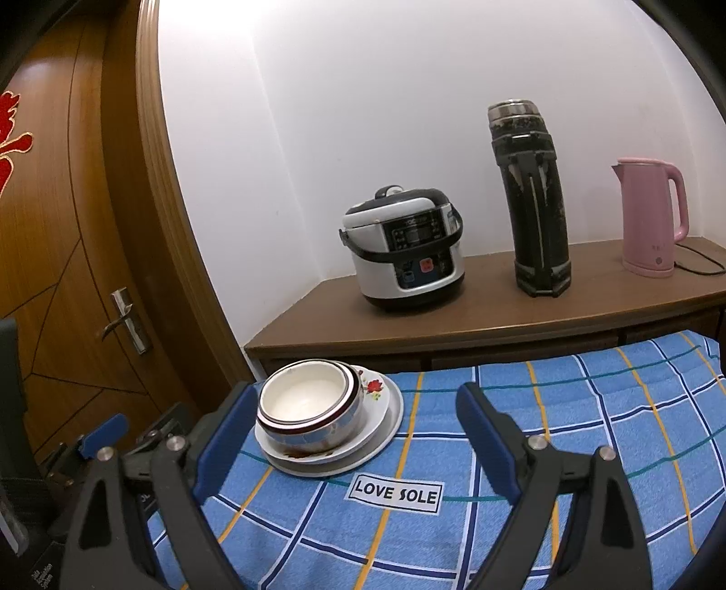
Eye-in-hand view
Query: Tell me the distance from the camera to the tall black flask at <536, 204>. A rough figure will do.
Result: 33 centimeters
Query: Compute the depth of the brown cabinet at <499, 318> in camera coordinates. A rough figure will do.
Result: 38 centimeters
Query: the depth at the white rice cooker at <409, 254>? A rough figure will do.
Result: 43 centimeters
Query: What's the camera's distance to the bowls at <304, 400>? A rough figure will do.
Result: 31 centimeters
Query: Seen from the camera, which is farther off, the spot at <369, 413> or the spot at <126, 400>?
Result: The spot at <126, 400>
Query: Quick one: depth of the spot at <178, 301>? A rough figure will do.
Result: 45 centimeters
